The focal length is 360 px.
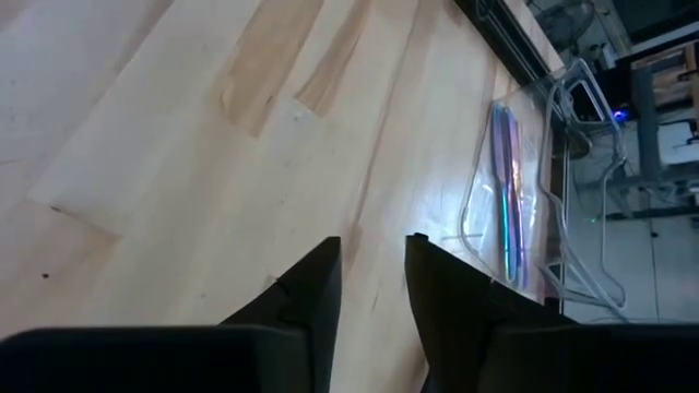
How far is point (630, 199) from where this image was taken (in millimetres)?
2951

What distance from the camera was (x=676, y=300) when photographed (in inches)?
117.70

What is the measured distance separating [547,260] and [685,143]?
3.25m

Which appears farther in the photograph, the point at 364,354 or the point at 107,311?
the point at 364,354

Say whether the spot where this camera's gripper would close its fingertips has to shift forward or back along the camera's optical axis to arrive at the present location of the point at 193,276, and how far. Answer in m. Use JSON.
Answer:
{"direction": "forward", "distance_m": 0.096}

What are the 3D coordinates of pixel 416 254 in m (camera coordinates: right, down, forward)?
(0.018, 0.016, 0.092)

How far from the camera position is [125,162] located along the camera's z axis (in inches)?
7.56

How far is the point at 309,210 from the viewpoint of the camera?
264 millimetres

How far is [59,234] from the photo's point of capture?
0.17m

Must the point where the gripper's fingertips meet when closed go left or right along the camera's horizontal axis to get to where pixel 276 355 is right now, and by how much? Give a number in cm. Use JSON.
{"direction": "left", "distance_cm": 1.9}

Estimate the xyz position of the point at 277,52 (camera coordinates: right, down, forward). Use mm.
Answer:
(-53, -107, 268)

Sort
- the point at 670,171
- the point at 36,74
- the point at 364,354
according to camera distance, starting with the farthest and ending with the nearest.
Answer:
the point at 670,171 → the point at 364,354 → the point at 36,74

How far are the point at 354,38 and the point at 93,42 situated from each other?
205 millimetres

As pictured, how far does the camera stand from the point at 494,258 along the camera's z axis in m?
0.42

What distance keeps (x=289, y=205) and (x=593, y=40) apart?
4.65 meters

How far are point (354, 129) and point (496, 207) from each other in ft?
0.76

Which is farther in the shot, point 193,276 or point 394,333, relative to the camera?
point 394,333

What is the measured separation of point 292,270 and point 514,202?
44.8 centimetres

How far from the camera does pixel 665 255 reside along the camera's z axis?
308.9cm

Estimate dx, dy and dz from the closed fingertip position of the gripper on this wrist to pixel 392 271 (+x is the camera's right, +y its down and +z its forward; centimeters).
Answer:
(2.8, 4.8, 19.9)

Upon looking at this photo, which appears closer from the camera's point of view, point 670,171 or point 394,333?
point 394,333

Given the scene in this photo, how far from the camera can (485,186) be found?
16.98 inches

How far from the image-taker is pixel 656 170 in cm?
273.9

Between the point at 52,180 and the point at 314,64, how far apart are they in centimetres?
19.2

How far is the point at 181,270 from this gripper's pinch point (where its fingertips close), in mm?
143

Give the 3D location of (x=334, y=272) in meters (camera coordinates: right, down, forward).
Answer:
(-0.003, 0.019, 0.086)

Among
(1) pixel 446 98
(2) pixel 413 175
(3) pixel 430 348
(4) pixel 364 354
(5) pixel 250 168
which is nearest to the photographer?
(3) pixel 430 348
